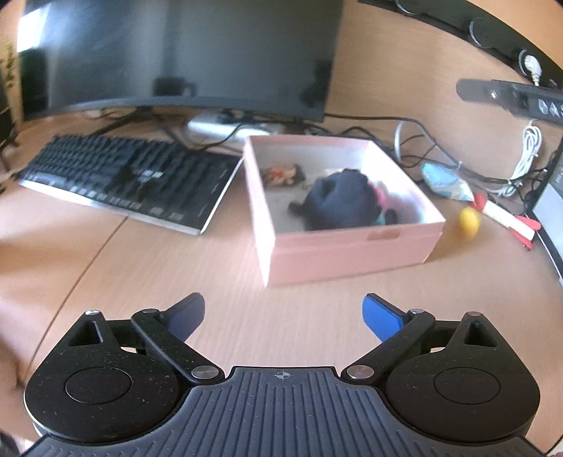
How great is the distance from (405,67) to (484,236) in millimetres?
332

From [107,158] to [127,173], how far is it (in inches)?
2.49

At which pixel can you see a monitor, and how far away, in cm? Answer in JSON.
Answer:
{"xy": [183, 52], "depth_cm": 30.9}

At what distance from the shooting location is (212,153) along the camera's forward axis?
0.335 m

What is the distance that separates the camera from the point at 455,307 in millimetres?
248

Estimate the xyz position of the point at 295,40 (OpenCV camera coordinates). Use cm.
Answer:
(1.6, -25.7, 28.5)

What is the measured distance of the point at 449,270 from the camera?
28.8cm

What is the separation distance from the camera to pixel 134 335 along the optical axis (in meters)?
0.081

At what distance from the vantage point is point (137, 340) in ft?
0.264

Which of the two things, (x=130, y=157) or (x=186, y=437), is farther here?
(x=130, y=157)

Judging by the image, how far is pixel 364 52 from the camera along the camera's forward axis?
1.239 feet

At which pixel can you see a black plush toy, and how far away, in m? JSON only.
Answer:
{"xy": [337, 200], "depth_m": 0.244}

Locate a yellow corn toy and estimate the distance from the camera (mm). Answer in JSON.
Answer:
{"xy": [469, 218], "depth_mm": 356}

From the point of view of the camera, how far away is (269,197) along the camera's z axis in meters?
0.315

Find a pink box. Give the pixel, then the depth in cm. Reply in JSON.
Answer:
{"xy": [352, 246], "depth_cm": 23.0}

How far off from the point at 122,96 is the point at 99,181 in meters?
0.187

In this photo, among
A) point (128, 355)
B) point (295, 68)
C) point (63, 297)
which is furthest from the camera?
point (295, 68)

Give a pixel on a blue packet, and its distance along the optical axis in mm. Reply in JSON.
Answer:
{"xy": [445, 179], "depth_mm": 384}

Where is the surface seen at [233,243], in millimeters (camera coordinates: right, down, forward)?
(-53, 12, 284)

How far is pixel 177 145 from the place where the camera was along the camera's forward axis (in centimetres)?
33.7

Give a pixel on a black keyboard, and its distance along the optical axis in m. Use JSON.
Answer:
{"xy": [123, 175], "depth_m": 0.298}

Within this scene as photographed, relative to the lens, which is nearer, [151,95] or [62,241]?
[62,241]

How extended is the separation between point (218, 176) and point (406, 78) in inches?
15.24
